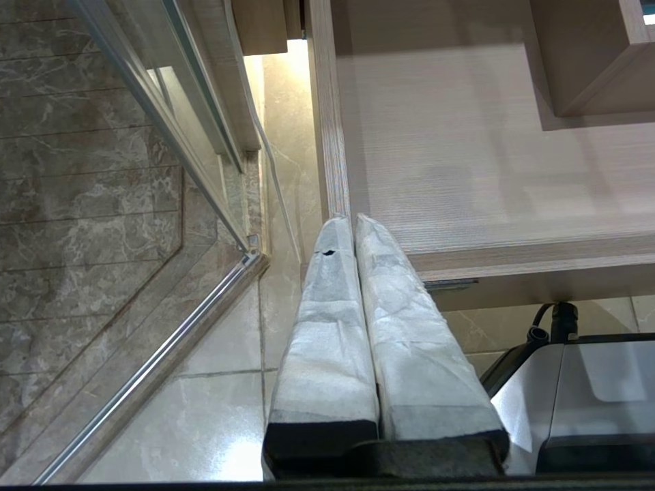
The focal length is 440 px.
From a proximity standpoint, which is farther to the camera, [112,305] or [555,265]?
[112,305]

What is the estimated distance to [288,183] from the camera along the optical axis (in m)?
0.728

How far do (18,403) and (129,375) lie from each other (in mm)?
162

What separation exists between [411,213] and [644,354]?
10.28 inches

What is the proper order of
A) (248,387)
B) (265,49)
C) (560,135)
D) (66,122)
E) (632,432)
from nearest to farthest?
(632,432), (560,135), (265,49), (248,387), (66,122)

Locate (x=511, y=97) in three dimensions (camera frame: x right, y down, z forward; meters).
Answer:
(0.199, -0.161, 0.498)

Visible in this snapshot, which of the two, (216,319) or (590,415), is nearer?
(590,415)

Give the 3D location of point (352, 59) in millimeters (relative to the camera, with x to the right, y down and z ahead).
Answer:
(26, -206, 500)

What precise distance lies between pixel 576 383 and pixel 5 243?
772mm

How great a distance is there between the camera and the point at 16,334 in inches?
24.33

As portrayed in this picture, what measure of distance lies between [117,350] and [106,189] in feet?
0.833

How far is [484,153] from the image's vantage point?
0.481m

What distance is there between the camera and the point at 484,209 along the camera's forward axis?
1.526 feet

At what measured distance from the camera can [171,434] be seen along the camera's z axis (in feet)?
1.988

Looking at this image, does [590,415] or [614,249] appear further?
[590,415]

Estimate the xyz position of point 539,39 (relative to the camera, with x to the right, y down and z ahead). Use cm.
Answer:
(23.0, -22.6, 50.0)

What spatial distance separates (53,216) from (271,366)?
0.409 m

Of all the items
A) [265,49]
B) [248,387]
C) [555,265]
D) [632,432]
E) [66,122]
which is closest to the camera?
[555,265]

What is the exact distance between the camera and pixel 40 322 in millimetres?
624

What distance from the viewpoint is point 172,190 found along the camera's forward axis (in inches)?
27.51

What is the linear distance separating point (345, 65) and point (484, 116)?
162mm

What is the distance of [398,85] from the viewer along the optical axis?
49.5 centimetres

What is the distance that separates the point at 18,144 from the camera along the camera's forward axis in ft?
2.314
